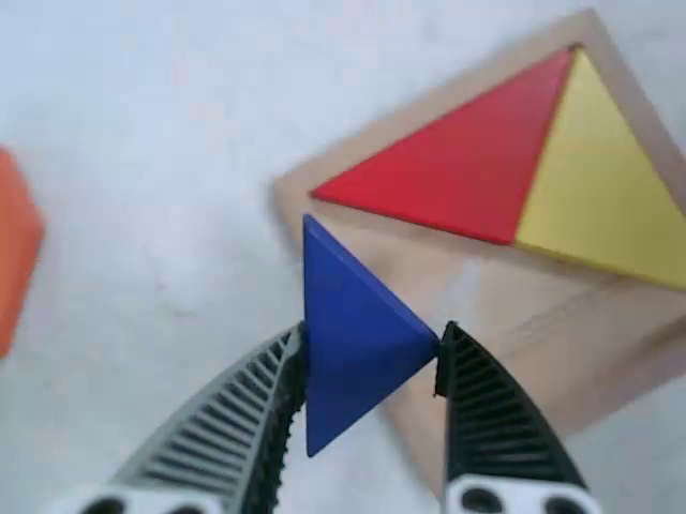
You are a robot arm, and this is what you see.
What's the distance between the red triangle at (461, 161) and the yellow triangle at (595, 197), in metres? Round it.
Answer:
Approximately 0.04 m.
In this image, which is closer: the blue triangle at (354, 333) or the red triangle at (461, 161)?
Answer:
The blue triangle is the nearer one.
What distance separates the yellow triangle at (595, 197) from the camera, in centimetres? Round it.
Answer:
It's about 16 cm away.
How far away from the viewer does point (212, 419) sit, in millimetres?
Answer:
Its depth is about 92 mm.
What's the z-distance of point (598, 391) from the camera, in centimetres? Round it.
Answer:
I'd estimate 16 cm.
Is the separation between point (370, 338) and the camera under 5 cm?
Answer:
no
